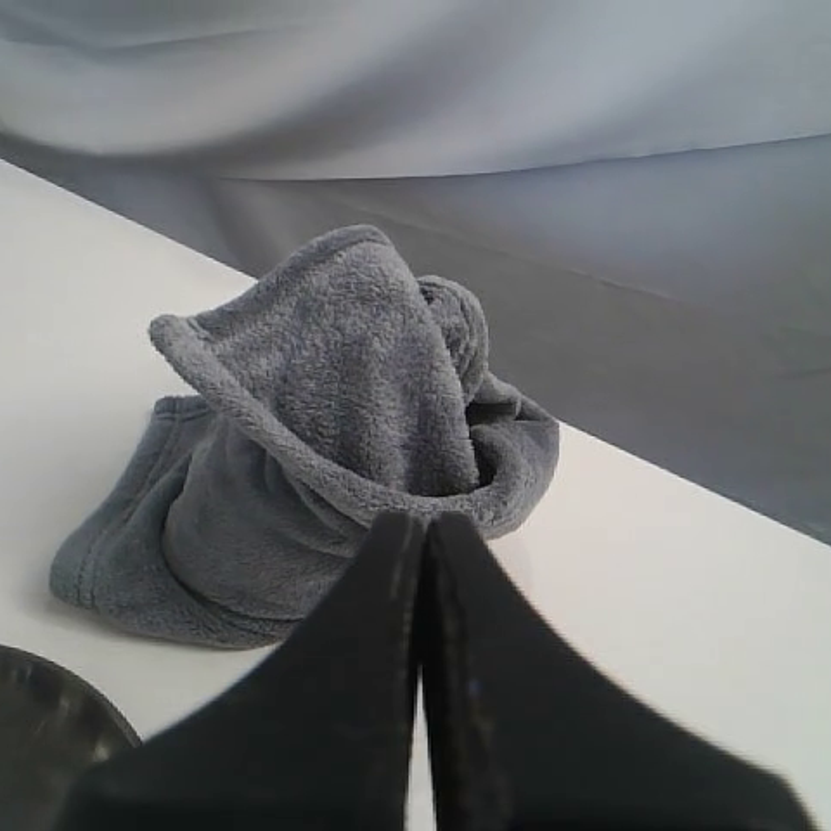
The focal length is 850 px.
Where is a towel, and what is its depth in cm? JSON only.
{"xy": [319, 435], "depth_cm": 37.5}
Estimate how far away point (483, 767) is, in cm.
5.8
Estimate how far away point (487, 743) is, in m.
0.06
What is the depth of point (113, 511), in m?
0.46
